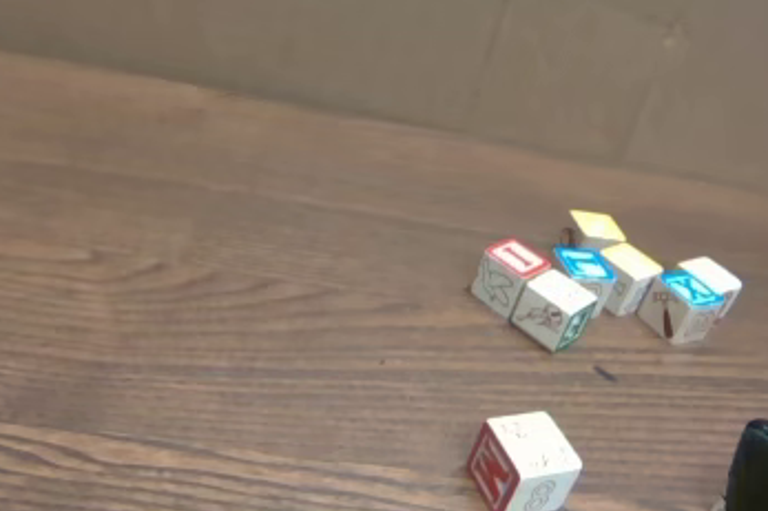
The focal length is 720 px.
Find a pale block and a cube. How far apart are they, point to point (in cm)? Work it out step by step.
Pale block: pixel (636, 268), depth ≈ 42.9 cm
Cube: pixel (512, 262), depth ≈ 40.4 cm
Offset across the image ≈ 8.1 cm
Depth offset = 42.9 − 40.4 = 2.5 cm
Distance = √(offset across the image² + depth offset²) = √(8.1² + 2.5²) = 8.5 cm
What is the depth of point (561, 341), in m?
0.389
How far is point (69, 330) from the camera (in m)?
0.330
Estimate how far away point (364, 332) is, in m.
0.372
